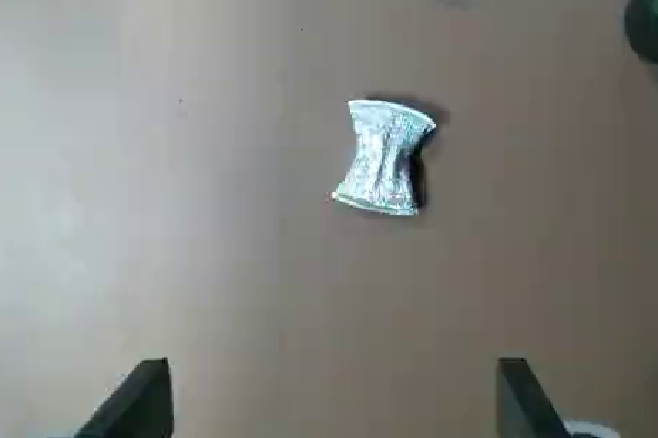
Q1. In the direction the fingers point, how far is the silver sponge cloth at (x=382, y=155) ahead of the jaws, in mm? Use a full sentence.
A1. Moving straight along its axis, the tool tip reaches the level of the silver sponge cloth after 442 mm.

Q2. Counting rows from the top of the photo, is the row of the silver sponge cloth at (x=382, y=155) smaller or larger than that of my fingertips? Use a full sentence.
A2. The row number is smaller for the silver sponge cloth at (x=382, y=155).

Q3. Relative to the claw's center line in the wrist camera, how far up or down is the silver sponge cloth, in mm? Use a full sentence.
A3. For the arm to point straight at the silver sponge cloth, its up/down shift in the gripper's own frame is 21 mm up.

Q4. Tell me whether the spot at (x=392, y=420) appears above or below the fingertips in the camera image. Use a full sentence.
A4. In the camera image, the spot at (x=392, y=420) is below the fingertips.

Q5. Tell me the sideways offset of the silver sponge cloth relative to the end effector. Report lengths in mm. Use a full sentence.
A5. For the fingers to line up with the silver sponge cloth, the hand should shift 21 mm to the right.

